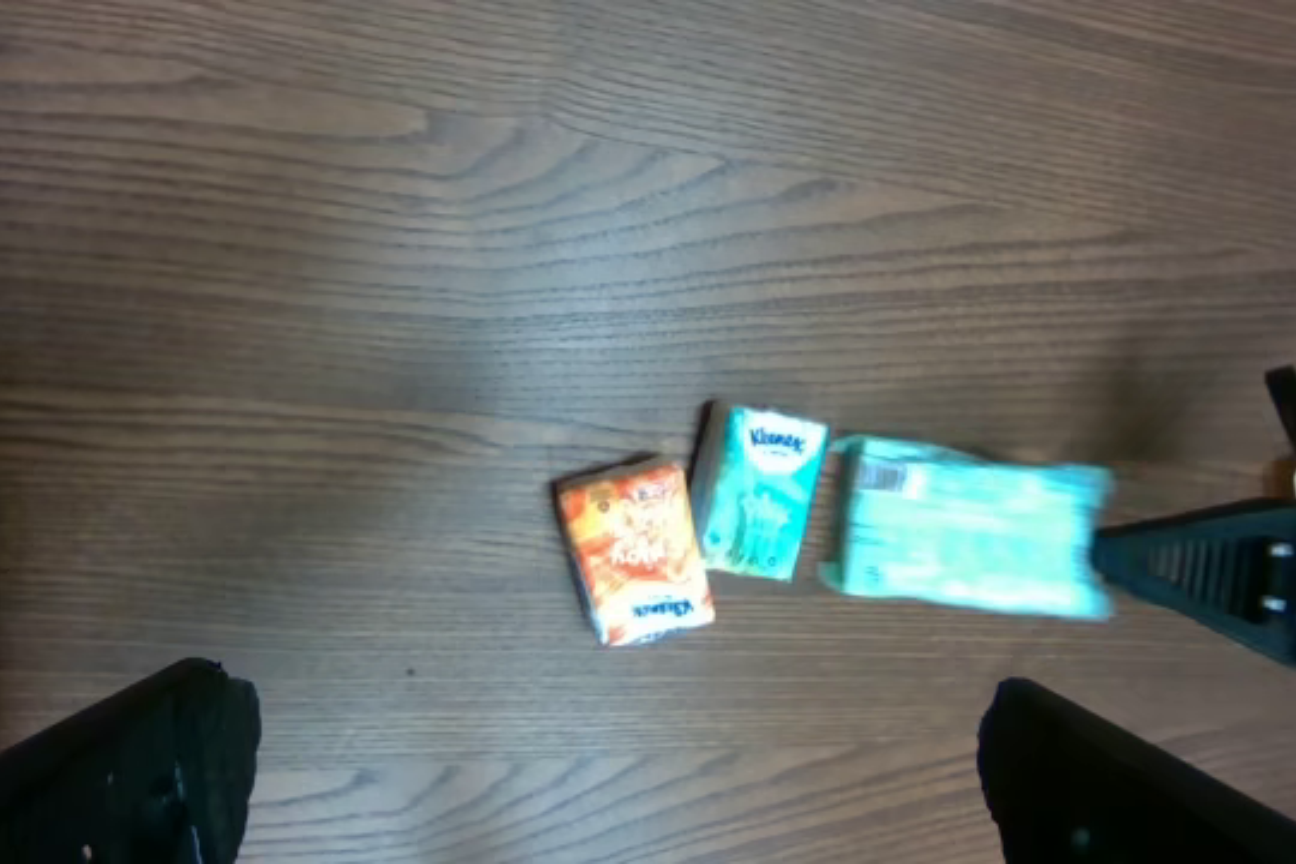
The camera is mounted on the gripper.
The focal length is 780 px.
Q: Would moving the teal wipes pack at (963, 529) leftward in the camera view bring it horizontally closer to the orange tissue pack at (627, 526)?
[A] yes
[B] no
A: [A] yes
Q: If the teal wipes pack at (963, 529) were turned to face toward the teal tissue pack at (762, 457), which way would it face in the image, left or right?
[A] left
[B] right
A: [A] left
